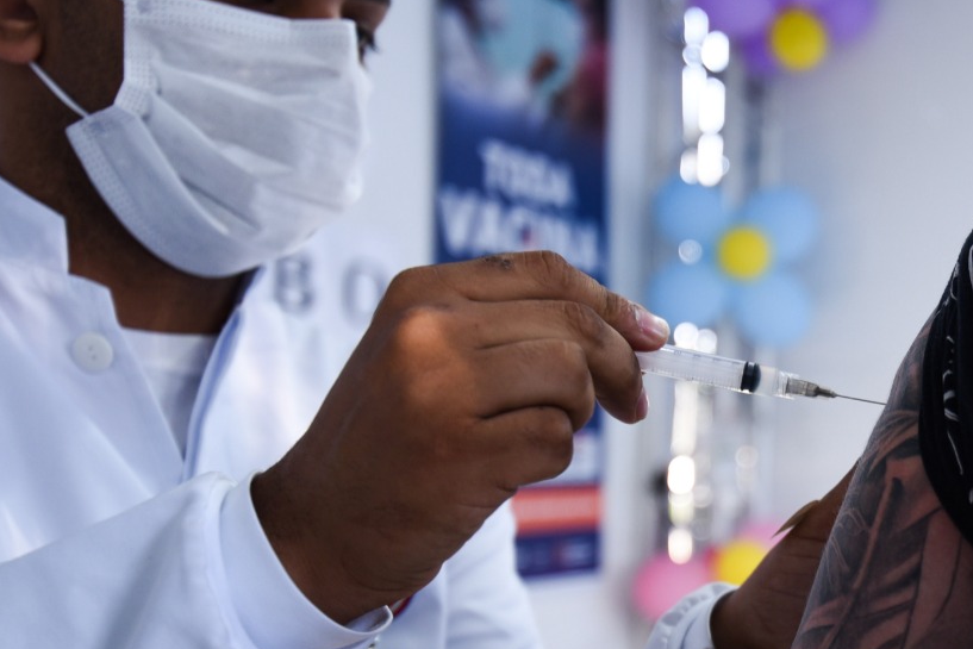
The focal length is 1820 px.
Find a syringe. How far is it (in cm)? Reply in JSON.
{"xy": [733, 374], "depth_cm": 75.2}
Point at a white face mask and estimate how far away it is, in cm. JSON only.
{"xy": [225, 128], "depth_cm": 88.8}
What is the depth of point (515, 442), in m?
0.690
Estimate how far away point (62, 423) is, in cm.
83.3
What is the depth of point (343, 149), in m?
0.913
